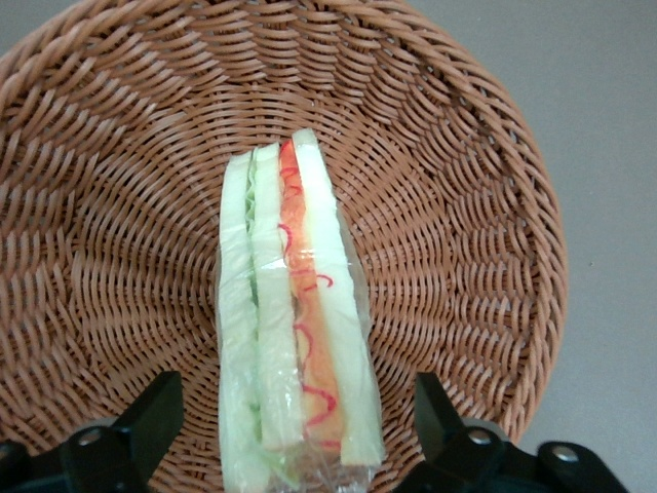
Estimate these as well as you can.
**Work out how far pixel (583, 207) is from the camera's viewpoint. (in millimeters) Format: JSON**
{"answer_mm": 249}

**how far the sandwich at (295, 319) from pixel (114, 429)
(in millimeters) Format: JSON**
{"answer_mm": 60}

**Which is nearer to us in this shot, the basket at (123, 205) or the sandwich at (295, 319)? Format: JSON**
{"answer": "sandwich"}

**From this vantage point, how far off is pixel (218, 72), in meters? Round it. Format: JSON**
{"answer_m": 0.20}

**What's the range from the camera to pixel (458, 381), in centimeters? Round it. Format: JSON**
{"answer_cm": 22}

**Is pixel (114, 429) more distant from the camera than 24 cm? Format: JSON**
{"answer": false}

